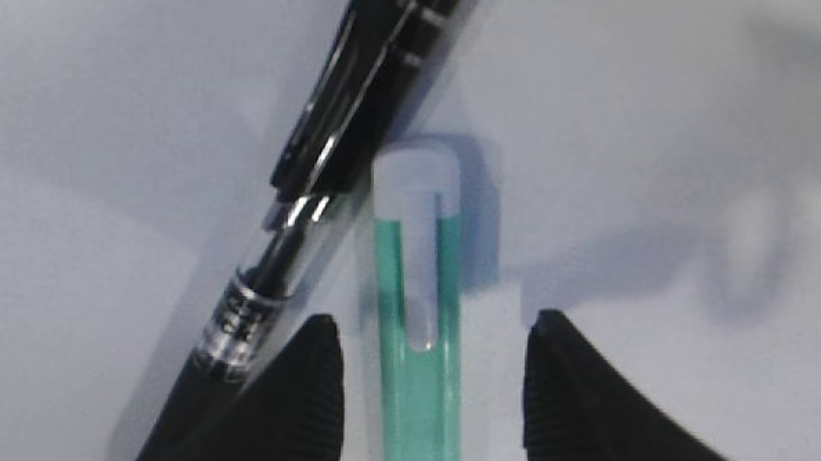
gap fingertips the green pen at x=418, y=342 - 4mm
